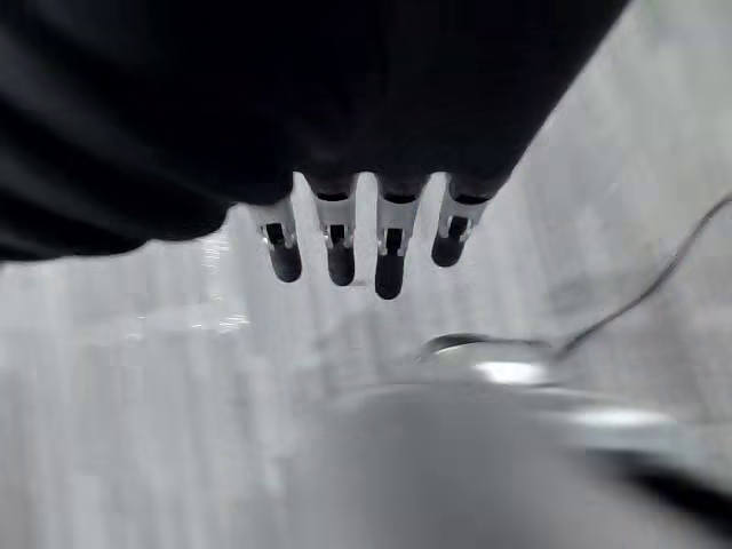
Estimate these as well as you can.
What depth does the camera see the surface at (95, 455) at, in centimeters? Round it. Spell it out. Seventy-three centimetres.
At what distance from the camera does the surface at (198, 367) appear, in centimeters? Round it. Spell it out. Seventy centimetres.
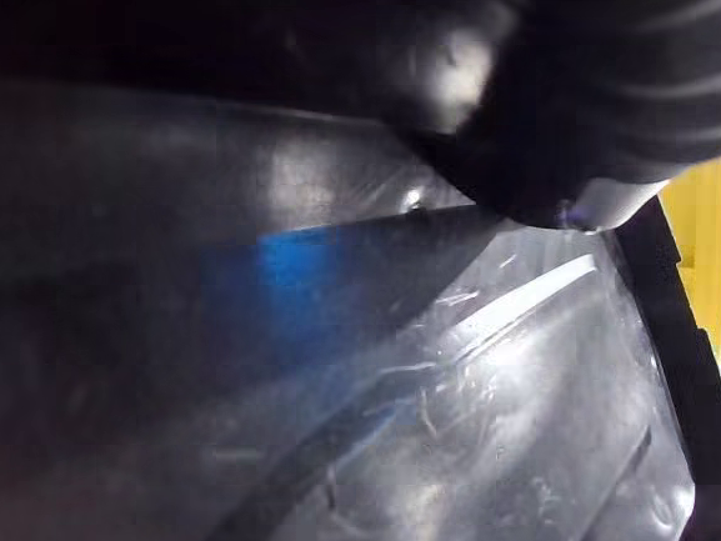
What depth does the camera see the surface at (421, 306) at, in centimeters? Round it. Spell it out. Eleven centimetres.
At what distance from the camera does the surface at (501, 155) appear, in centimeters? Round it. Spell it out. Nine centimetres.
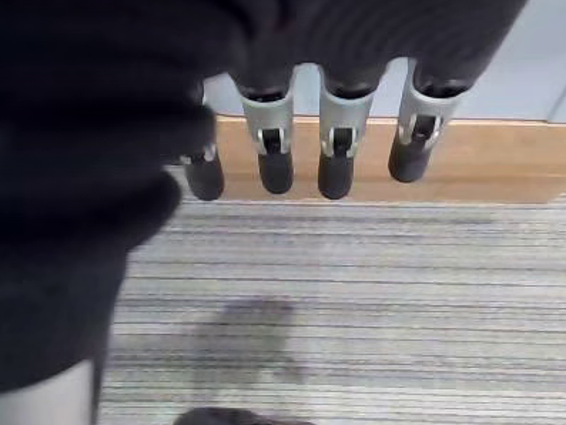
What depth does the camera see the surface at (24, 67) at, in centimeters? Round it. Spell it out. Five centimetres.
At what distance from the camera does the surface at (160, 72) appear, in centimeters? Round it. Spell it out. Six centimetres.
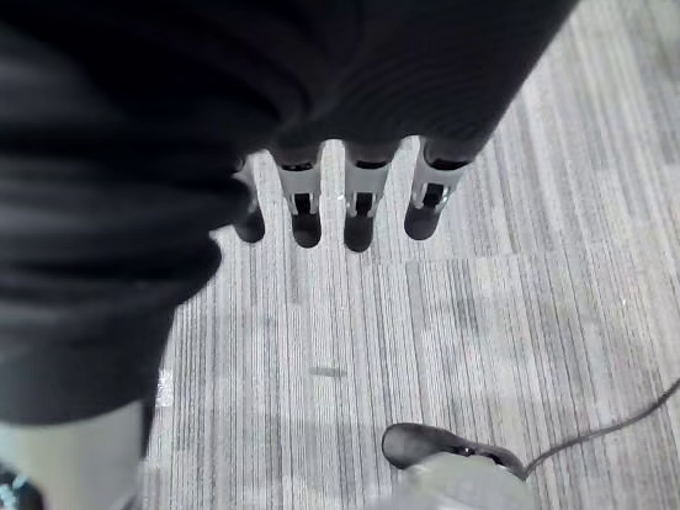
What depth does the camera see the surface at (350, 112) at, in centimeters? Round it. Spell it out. Nine centimetres.
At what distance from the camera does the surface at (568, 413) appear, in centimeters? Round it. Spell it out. Fifty-nine centimetres.
